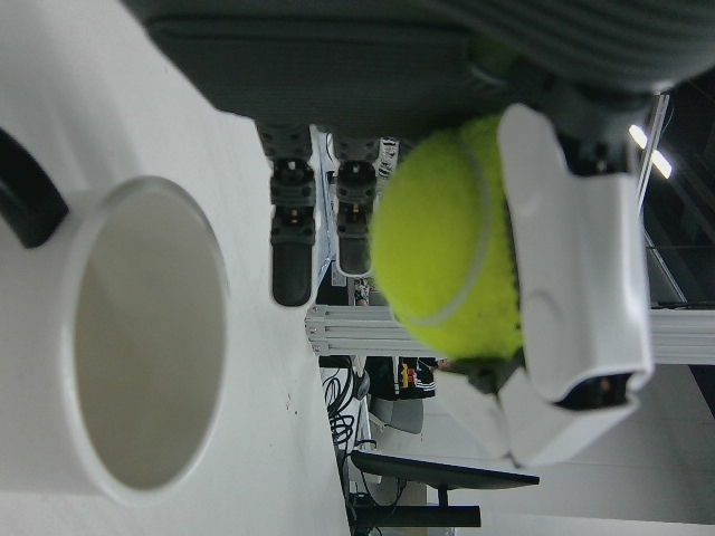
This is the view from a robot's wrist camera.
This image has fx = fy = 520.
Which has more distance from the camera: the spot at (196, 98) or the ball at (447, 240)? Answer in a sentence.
The farther one is the spot at (196, 98).
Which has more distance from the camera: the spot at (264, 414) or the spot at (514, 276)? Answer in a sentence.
The farther one is the spot at (264, 414).
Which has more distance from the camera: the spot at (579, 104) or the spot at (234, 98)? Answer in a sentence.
The farther one is the spot at (234, 98).
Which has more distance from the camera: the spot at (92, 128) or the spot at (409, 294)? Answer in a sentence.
The farther one is the spot at (92, 128).
